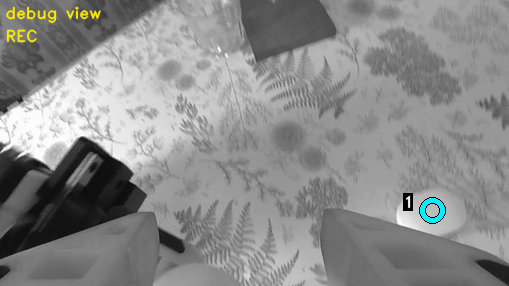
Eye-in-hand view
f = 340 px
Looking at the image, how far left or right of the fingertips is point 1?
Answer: right: 18.2 cm
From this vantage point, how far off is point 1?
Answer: 30.9 cm
